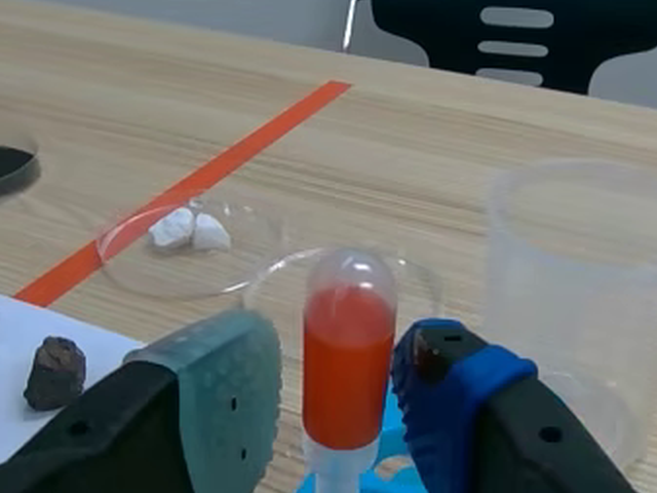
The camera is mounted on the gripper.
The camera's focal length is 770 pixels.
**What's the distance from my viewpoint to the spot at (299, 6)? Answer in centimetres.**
126.7

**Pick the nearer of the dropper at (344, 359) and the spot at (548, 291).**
dropper at (344, 359)

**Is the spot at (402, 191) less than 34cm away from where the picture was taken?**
no

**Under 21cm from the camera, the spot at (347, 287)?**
yes

